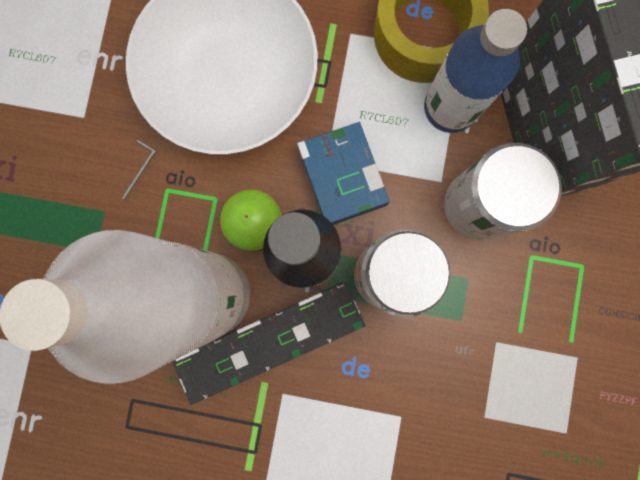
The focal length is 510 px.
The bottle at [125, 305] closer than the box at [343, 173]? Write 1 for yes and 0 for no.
1

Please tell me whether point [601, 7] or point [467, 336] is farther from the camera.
Point [467, 336]

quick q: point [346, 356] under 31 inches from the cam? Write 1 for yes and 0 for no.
1

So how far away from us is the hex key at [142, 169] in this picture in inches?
Around 21.0 inches

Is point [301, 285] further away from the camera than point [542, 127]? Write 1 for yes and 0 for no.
0

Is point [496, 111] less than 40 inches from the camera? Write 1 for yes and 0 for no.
1

